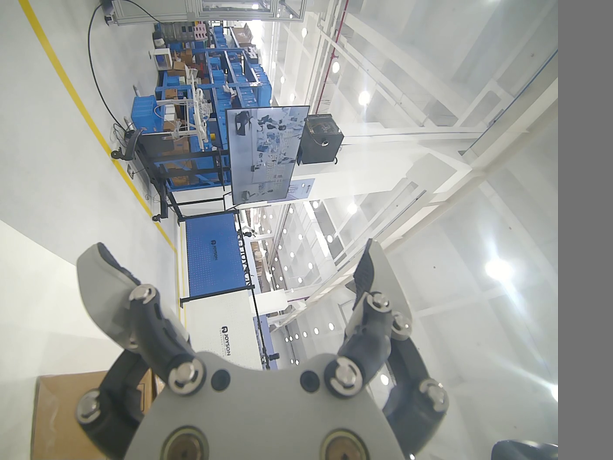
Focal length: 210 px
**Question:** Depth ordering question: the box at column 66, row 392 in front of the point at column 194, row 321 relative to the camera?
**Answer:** Yes.

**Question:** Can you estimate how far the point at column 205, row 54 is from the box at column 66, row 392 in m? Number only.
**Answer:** 5.72

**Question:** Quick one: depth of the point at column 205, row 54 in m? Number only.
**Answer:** 4.21

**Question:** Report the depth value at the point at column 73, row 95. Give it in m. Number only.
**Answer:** 1.33

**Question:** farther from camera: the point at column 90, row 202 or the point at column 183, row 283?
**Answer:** point at column 183, row 283

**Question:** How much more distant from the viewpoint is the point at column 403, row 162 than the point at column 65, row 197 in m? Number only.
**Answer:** 2.44

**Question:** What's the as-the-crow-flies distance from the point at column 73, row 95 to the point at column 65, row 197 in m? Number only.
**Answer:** 0.78

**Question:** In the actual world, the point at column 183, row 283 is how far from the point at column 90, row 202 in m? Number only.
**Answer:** 2.15

